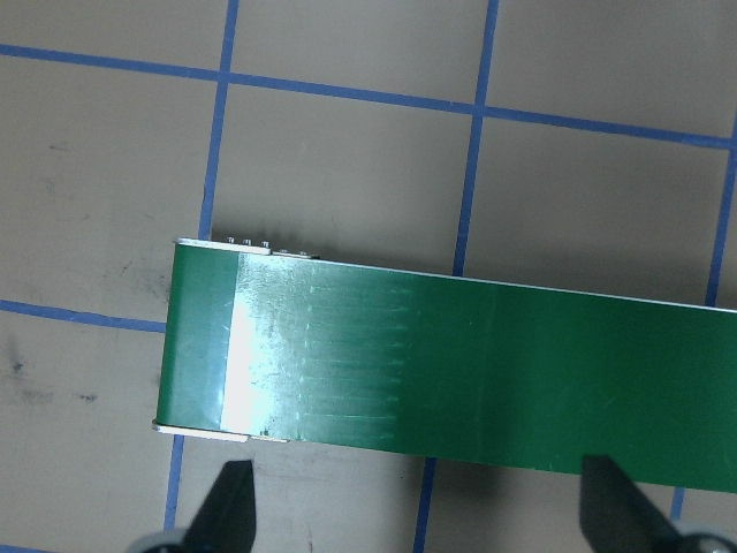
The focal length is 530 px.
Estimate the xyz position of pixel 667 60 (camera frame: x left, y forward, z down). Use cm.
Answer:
(-27.7, 50.2, -20.2)

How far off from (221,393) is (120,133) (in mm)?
267

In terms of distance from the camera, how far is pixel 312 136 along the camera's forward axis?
50.4 cm

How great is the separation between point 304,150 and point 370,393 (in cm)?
23.4

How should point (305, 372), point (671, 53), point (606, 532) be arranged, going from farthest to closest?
point (671, 53) → point (305, 372) → point (606, 532)

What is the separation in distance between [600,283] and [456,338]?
0.558ft

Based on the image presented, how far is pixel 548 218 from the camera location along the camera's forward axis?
1.661 ft

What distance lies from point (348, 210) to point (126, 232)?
0.698ft

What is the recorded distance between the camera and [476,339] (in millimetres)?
436

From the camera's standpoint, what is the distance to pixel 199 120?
19.84 inches

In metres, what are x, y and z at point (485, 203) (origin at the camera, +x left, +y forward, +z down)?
(-0.105, 0.506, -0.066)

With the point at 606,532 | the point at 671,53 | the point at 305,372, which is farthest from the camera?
the point at 671,53

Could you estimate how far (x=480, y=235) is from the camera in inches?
19.95

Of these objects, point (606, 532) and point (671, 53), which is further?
point (671, 53)

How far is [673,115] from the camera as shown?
0.50 m

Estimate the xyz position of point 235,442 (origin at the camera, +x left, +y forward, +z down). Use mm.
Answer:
(134, 512, 163)

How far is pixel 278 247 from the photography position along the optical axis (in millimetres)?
508

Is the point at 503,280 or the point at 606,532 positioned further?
the point at 503,280

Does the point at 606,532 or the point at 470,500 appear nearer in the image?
the point at 606,532

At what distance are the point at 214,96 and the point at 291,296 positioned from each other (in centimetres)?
21.5

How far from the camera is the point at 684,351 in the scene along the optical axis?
0.43m

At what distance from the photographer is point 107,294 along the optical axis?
50.9 cm

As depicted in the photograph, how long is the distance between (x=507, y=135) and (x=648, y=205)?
151 millimetres
